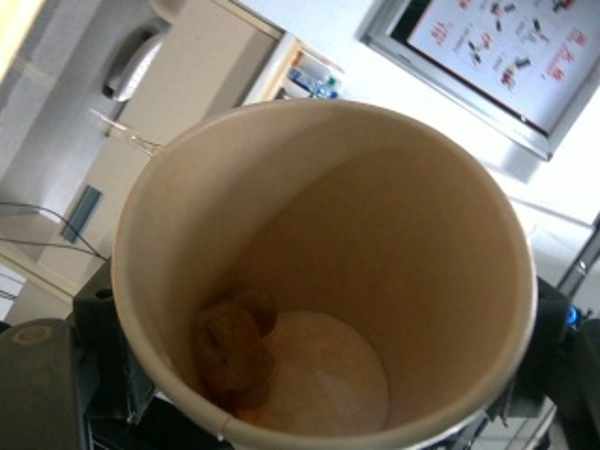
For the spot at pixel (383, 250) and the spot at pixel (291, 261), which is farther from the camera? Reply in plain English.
The spot at pixel (291, 261), it's more distant.
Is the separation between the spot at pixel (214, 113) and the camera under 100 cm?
no
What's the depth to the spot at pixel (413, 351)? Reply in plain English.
Depth: 11.3 cm.
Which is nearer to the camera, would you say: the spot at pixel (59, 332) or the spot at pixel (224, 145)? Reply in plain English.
The spot at pixel (59, 332) is in front.
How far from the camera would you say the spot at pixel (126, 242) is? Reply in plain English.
Close to 7.0 cm.
